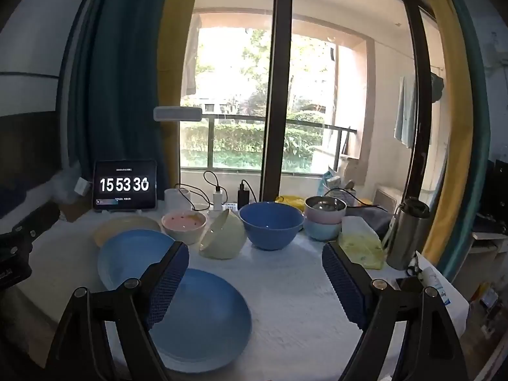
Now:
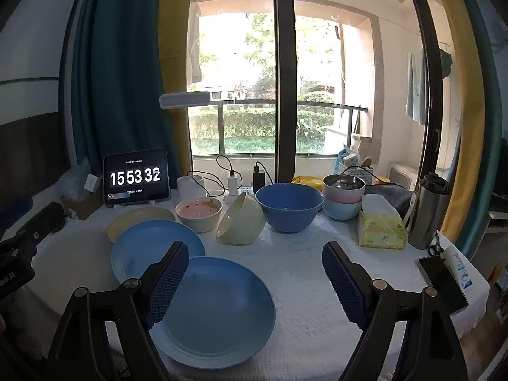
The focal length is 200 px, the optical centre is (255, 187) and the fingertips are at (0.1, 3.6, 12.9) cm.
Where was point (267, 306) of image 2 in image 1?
[244, 318]
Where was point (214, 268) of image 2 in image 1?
[196, 279]
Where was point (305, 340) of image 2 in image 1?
[279, 351]
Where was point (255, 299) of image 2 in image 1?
[234, 311]
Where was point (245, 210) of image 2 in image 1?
[228, 226]
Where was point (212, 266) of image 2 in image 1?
[193, 277]
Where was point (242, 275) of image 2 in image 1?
[222, 288]
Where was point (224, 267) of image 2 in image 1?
[205, 279]
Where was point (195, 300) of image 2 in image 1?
[176, 309]
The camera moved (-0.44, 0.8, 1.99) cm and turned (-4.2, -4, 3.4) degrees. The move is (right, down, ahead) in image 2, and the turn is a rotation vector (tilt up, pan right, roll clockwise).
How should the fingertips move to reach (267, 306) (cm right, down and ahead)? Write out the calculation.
Same point in image 1: (244, 318)
Lens distortion: too large to triangulate
Depth ≈ 25.9 cm
Right of the camera ≈ 1.7 cm
Down from the camera ≈ 17.5 cm
From the fingertips = (right, down, depth) - fingertips = (1.7, 17.5, 25.9) - (0.1, 3.6, 12.9) = (1.6, 13.9, 13.0) cm
Between the fingers? no
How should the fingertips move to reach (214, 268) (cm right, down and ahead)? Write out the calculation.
Same point in image 1: (196, 279)
Lens distortion: too large to triangulate
Depth ≈ 32.0 cm
Right of the camera ≈ -7.0 cm
Down from the camera ≈ 13.9 cm
From the fingertips = (right, down, depth) - fingertips = (-7.0, 13.9, 32.0) - (0.1, 3.6, 12.9) = (-7.1, 10.3, 19.1) cm
Between the fingers? no
